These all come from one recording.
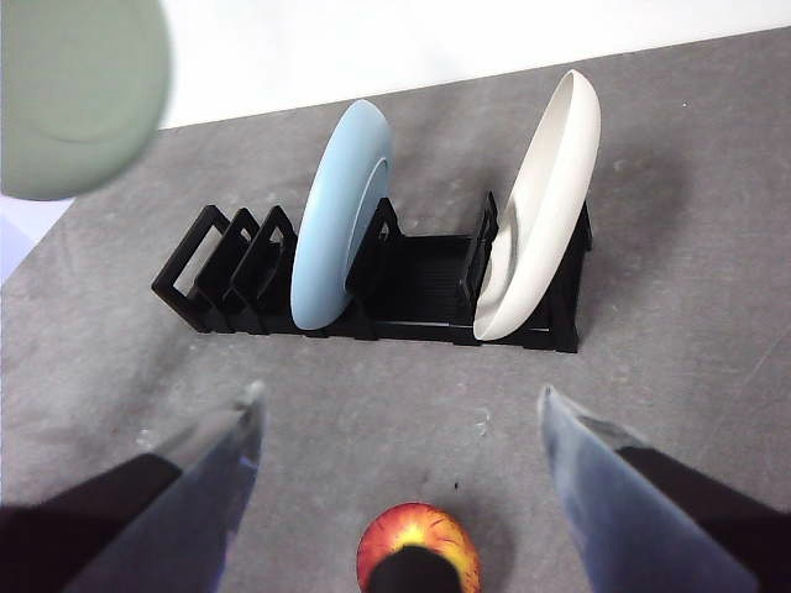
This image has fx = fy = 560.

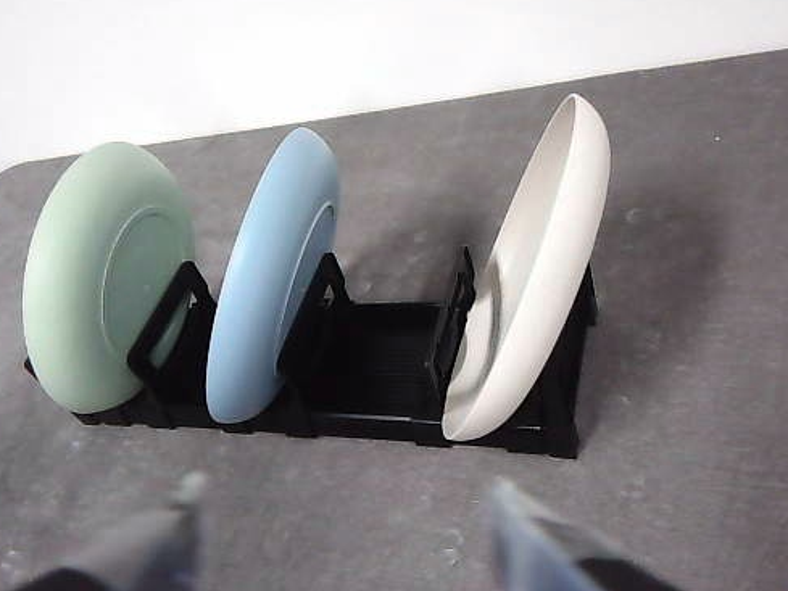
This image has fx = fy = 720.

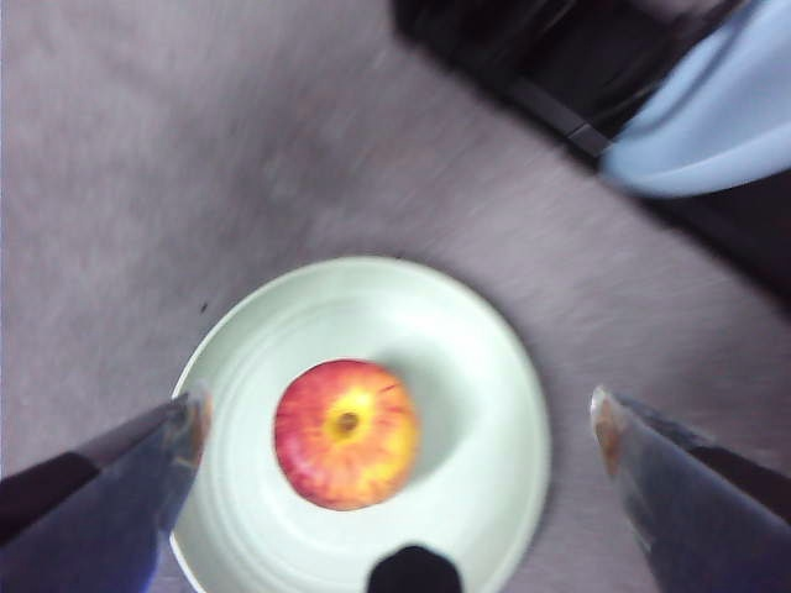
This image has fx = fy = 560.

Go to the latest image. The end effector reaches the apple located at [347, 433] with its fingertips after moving 2.5 centimeters left, 7.2 centimeters down and 9.0 centimeters forward.
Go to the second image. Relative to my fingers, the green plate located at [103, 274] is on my left.
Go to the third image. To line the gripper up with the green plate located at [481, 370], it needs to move 4.3 centimeters right.
